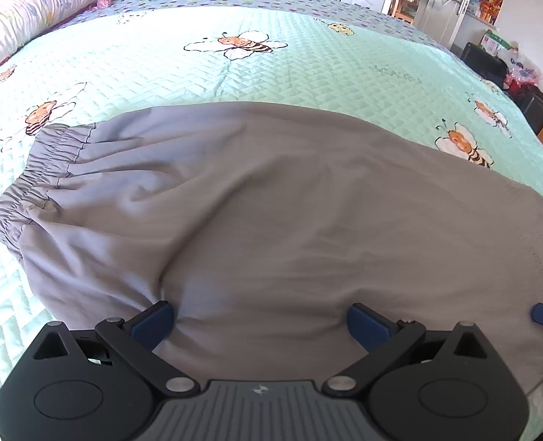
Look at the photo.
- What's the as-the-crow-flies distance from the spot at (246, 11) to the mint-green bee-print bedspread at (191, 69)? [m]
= 0.469
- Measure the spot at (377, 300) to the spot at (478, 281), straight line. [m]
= 0.106
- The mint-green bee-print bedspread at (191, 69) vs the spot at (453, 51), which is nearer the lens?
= mint-green bee-print bedspread at (191, 69)
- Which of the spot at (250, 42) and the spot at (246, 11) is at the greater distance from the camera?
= spot at (246, 11)
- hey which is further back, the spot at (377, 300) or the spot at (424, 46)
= spot at (424, 46)
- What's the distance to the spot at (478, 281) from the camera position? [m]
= 0.172
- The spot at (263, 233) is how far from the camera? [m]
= 0.162
